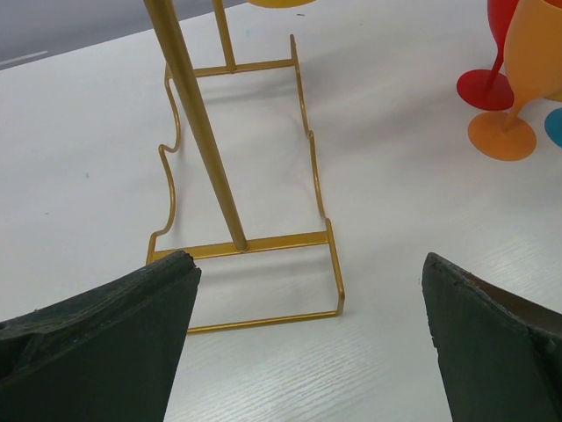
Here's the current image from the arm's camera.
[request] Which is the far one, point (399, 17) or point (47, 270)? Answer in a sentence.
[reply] Point (399, 17) is the more distant one.
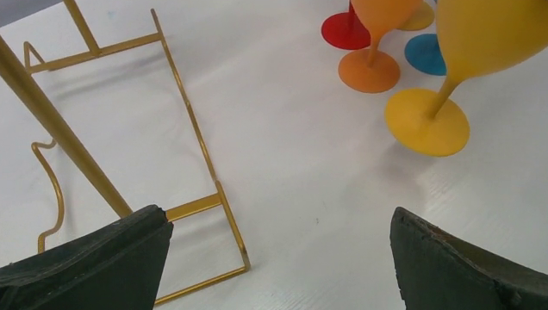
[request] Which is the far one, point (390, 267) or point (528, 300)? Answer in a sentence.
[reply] Point (390, 267) is the more distant one.
